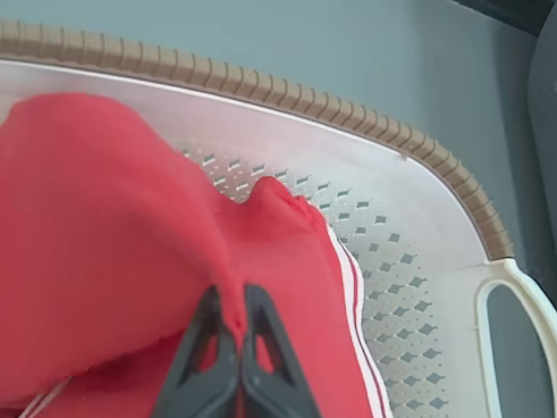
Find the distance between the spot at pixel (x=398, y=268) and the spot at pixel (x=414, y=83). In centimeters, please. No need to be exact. 29
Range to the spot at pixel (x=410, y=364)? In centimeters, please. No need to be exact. 28
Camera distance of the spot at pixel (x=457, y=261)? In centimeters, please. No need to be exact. 27
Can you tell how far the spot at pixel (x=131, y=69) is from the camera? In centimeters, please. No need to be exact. 21
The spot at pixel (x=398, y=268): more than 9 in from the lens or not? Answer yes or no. yes
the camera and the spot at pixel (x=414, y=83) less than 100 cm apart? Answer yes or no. yes
